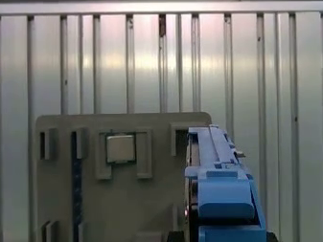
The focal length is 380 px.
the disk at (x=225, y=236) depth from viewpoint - 11.4 cm
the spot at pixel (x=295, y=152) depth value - 46.0 cm
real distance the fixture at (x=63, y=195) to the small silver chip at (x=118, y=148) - 8.7 cm
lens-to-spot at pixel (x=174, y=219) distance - 45.3 cm
